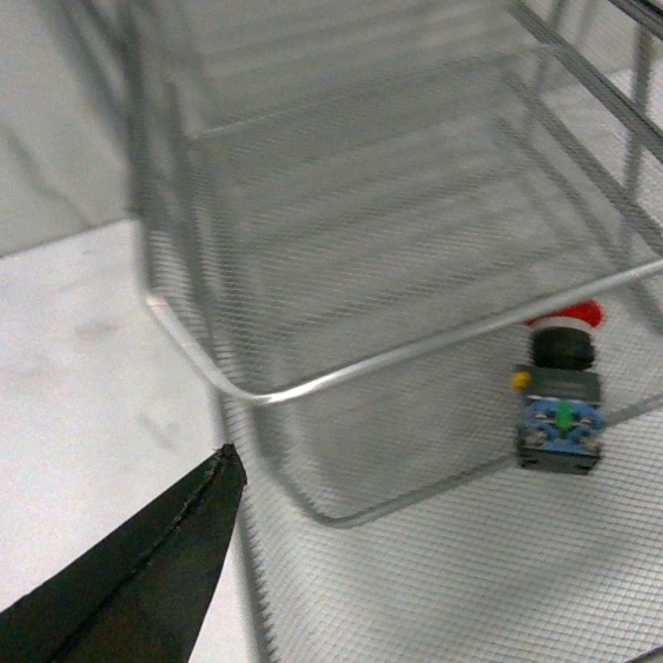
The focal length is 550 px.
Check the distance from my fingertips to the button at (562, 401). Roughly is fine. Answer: approx 18 cm
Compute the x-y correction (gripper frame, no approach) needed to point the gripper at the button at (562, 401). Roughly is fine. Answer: right by 7 cm, down by 9 cm
